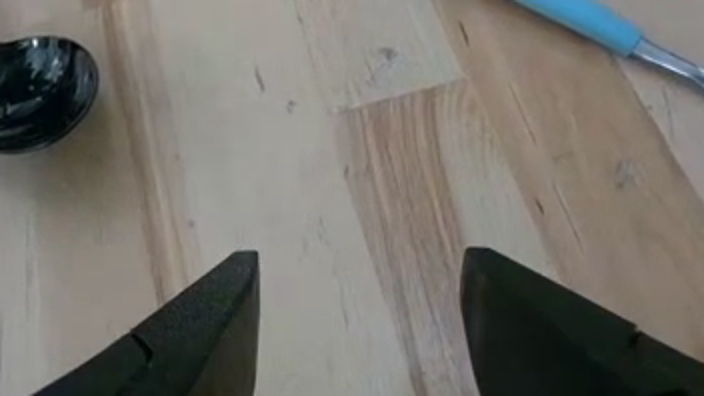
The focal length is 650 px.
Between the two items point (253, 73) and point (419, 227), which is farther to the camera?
point (253, 73)

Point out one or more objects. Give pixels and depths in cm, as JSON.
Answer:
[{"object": "blue-handled spoon", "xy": [619, 25], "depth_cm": 19.1}]

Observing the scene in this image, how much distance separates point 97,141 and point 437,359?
11.4cm

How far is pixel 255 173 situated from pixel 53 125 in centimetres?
5.8

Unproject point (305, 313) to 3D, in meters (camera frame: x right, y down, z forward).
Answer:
(-0.012, 0.029, 0.165)

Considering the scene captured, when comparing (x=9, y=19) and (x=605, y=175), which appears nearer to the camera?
(x=605, y=175)

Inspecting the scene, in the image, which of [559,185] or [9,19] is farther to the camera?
[9,19]

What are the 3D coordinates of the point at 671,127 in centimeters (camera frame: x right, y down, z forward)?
(8.8, -2.0, 18.5)

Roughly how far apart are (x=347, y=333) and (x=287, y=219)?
0.04 m

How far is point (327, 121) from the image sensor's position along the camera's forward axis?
0.617 feet

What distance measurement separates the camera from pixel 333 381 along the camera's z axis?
0.520 feet

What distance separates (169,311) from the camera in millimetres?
81

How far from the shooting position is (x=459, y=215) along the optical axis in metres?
0.17

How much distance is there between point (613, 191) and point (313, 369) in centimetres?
9.2

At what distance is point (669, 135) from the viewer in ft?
0.60

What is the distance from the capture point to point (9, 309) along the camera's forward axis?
6.55 inches

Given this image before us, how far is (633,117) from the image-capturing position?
0.612 ft

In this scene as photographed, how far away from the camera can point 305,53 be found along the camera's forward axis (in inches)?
7.81
